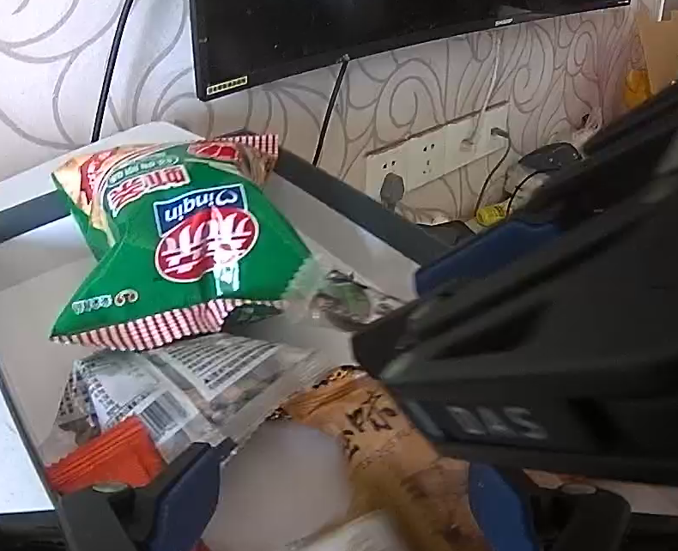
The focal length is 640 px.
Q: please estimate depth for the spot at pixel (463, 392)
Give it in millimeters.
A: 89mm.
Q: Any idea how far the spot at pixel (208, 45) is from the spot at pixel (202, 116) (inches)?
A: 5.2in.
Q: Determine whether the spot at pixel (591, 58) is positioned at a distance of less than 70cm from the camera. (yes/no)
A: No.
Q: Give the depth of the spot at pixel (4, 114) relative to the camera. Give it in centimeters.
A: 47.7cm.
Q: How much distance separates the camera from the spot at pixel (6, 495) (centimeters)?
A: 19.5cm.
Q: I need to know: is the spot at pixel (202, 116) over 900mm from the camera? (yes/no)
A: No.
